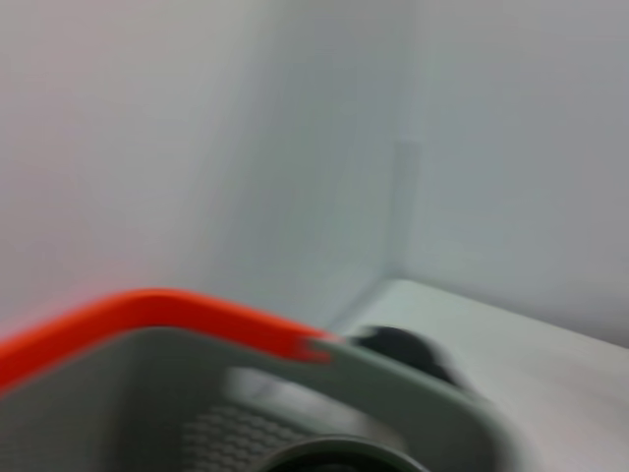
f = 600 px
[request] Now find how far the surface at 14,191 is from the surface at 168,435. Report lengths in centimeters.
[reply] Roughly 19.7 centimeters.
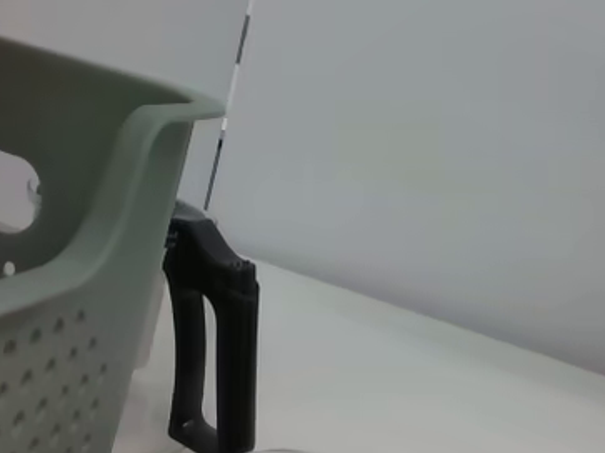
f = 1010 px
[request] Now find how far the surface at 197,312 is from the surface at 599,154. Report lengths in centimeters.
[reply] Roughly 45.2 centimeters.
